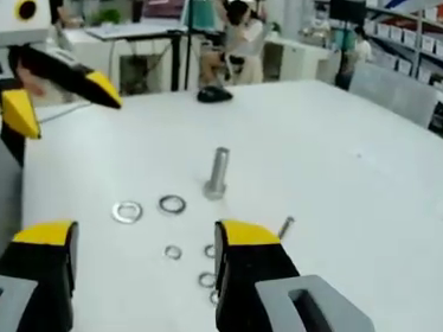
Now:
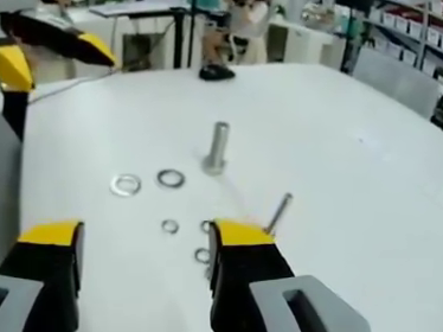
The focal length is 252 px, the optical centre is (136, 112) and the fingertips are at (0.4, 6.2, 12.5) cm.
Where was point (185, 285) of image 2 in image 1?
[188, 307]
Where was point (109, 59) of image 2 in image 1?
[116, 101]
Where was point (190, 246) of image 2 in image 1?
[193, 270]
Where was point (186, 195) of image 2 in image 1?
[188, 220]
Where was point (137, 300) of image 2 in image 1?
[141, 323]
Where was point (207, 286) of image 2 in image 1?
[212, 302]
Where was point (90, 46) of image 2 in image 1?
[98, 88]
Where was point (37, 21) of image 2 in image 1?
[45, 55]
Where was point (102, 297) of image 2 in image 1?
[102, 316]
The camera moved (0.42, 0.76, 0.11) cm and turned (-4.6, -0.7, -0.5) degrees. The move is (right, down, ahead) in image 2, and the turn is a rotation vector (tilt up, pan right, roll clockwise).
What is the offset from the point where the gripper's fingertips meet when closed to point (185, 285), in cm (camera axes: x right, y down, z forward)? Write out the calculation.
Same point in image 1: (188, 307)
Lens distortion: too large to triangulate
Estimated depth ≈ 17.2 cm
Right of the camera ≈ 4.1 cm
Down from the camera ≈ 14.5 cm
Offset = (right, down, depth) - fingertips = (4.1, 14.5, 17.2) - (0.4, 6.2, 12.5) = (3.7, 8.3, 4.7) cm
Is that point where the fingertips would close? no
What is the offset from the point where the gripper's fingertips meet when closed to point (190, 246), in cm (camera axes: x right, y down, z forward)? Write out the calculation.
Same point in image 1: (193, 270)
Lens distortion: too large to triangulate
Estimated depth ≈ 20.9 cm
Right of the camera ≈ 5.0 cm
Down from the camera ≈ 12.6 cm
Offset = (right, down, depth) - fingertips = (5.0, 12.6, 20.9) - (0.4, 6.2, 12.5) = (4.6, 6.4, 8.4) cm
Is that point where the fingertips would close? no
